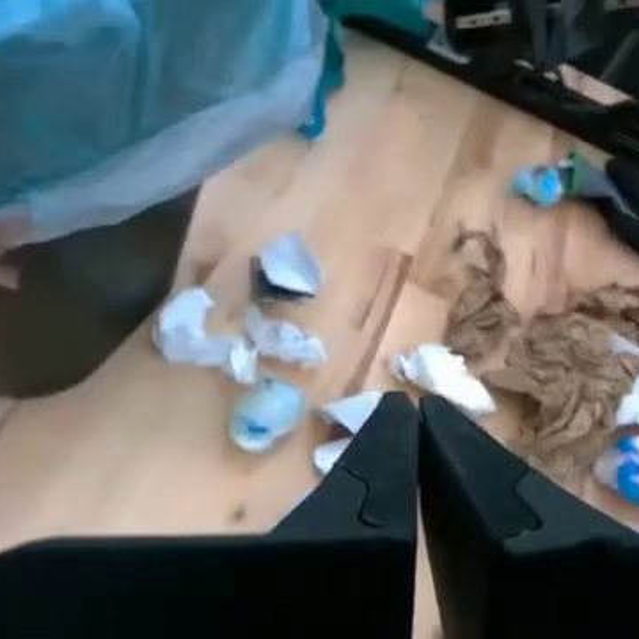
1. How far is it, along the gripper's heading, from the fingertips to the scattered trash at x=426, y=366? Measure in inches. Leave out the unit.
10.3
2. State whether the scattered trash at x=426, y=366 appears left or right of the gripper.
right
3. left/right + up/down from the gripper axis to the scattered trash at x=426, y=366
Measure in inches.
1.2 right / 4.1 down
